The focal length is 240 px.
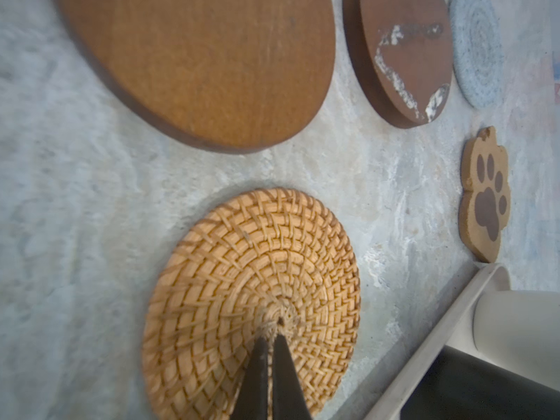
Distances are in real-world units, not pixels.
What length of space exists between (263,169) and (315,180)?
3.1 cm

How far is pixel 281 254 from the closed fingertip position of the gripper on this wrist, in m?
0.037

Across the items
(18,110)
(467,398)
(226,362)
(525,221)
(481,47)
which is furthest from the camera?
(525,221)

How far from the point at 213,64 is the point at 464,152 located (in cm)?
23.6

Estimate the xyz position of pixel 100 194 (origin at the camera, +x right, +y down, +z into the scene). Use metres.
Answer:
(-0.057, -0.004, 0.071)

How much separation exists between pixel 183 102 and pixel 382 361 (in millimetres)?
176

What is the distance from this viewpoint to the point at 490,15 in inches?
9.68

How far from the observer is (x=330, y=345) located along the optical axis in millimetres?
117

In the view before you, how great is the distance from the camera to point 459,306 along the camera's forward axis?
194 mm

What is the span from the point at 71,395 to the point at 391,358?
171 mm

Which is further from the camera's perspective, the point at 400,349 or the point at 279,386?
the point at 400,349

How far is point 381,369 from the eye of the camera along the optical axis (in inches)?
6.06

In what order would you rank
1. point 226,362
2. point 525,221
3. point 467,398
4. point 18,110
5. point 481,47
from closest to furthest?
1. point 18,110
2. point 226,362
3. point 467,398
4. point 481,47
5. point 525,221

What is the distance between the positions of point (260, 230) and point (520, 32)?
0.450 m

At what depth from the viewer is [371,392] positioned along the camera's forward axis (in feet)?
0.485

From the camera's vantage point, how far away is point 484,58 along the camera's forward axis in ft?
0.783

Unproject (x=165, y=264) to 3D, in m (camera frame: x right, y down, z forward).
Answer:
(-0.041, 0.018, 0.081)

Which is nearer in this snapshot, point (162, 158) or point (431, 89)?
point (162, 158)

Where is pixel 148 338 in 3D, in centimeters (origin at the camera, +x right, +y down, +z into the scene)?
(-4.4, 4.0, 7.4)

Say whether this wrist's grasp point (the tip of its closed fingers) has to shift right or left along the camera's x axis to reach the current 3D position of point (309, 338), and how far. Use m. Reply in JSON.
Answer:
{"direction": "right", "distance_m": 0.020}

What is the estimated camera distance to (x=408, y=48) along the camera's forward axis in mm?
153

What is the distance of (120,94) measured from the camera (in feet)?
0.233

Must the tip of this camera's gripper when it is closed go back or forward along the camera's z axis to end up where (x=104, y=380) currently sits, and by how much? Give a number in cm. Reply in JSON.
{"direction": "back", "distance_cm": 2.2}

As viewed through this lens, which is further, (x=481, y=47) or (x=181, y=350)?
(x=481, y=47)

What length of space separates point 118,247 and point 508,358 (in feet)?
0.991

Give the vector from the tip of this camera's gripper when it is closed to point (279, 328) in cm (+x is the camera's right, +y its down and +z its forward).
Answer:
(0.6, -0.5, 0.9)

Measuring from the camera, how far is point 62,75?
66 millimetres
